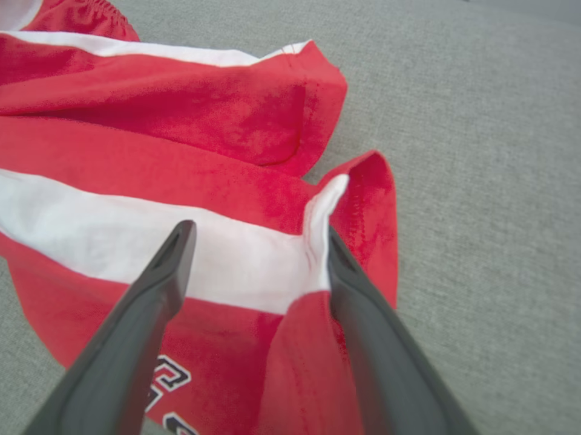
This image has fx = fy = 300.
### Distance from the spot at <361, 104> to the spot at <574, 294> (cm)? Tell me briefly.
About 13.1 cm apart.

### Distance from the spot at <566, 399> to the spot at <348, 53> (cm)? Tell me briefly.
About 20.4 cm apart.

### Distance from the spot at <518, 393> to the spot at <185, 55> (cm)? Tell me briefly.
About 20.5 cm apart.

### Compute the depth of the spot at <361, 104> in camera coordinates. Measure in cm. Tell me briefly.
17.5 cm from the camera.

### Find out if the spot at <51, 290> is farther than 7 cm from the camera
Yes.

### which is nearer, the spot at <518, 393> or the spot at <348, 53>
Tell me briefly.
The spot at <518, 393> is closer to the camera.

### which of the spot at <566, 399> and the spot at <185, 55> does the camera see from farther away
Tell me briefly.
The farther one is the spot at <185, 55>.

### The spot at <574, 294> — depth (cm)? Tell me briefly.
Approximately 13.0 cm.

